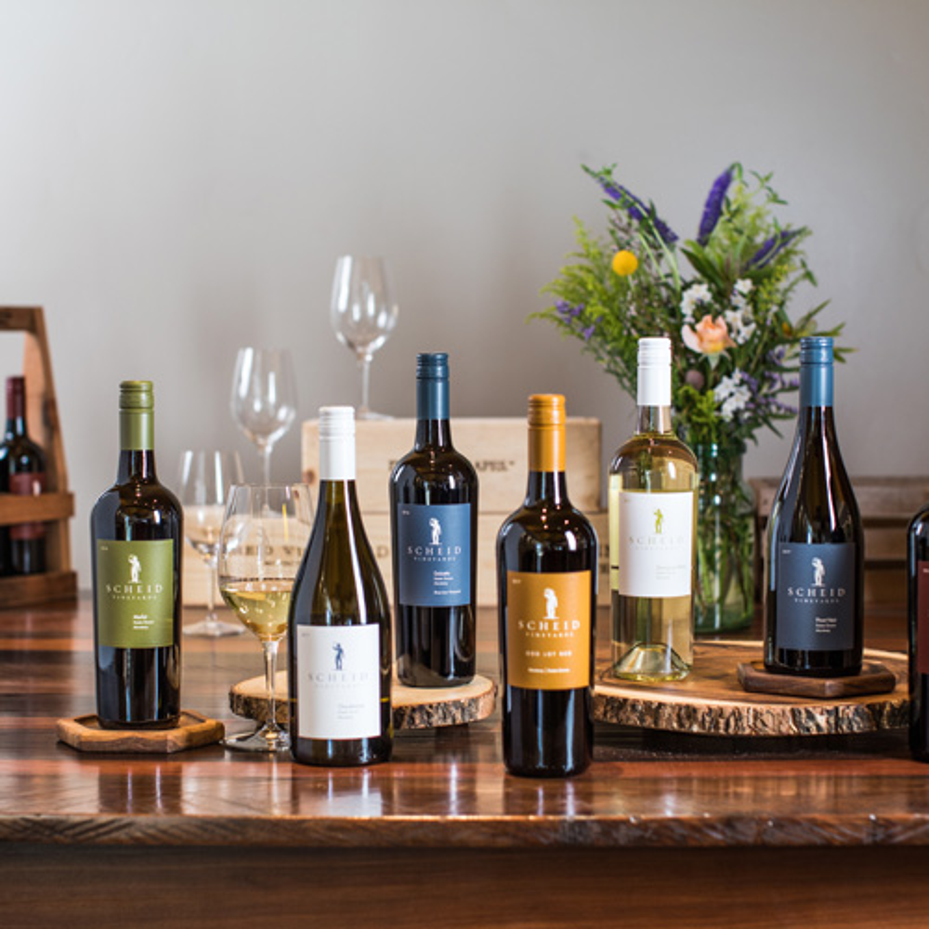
Q1. Could you check which is nearer to the camera, the wood slab coaster seen at (742, 708) or the flower bouquet seen at (703, 342)?
A1. the wood slab coaster

Q2. The wine bottle seen at (545, 610): how wide? Measure in m.
A2. ~0.07 m

Q3. The white wine bottle seen at (340, 623) less wide than 0.2 m? (yes/no)
A3. yes

Q4. Grasp planning: width of the flower bouquet seen at (703, 342)? Measure in m.
A4. ~0.27 m

